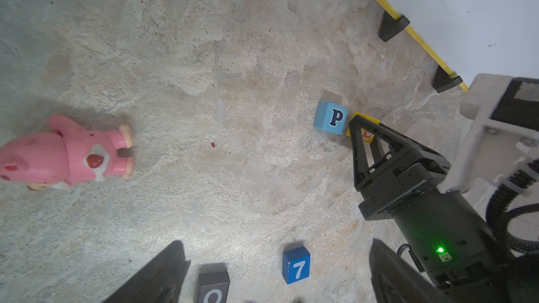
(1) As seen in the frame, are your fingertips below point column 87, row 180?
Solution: Yes.
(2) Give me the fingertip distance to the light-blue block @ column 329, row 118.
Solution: About 14.5 cm.
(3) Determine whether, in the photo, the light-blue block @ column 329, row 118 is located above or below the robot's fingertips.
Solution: Above.
